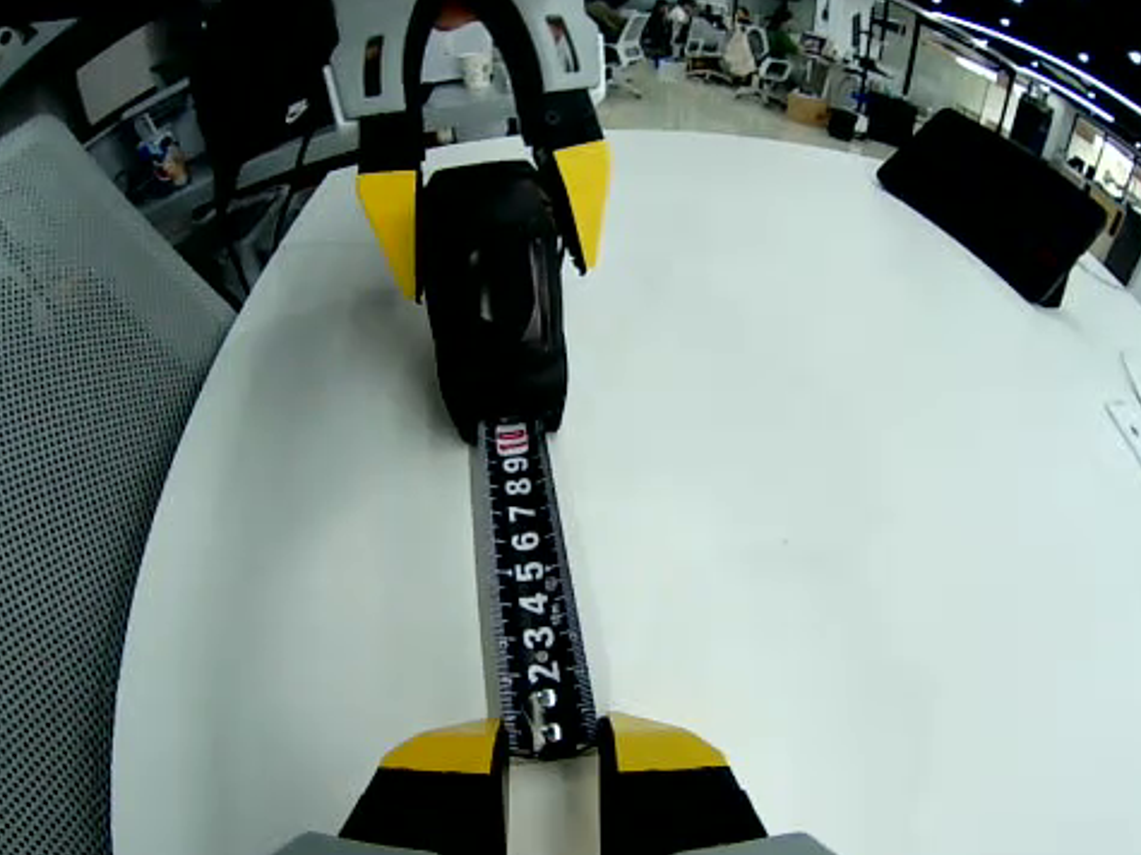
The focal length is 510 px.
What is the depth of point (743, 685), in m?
0.13
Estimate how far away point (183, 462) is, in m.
0.19
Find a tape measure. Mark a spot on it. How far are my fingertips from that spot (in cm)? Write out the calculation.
Where the fingertips would meet: at (554, 715), depth ≈ 12.5 cm
Tape measure: at (532, 606), depth ≈ 13.7 cm
Forward = object depth - fingertip depth = 13.7 - 12.5 = 1.2 cm
Right of the fingertips ≈ -0.6 cm
Down from the fingertips ≈ -2.8 cm
Straight-line distance = √(forward² + right² + down²) = √(1.2² + (-0.6)² + (-2.8)²) = 3.1 cm
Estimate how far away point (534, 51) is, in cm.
13.0
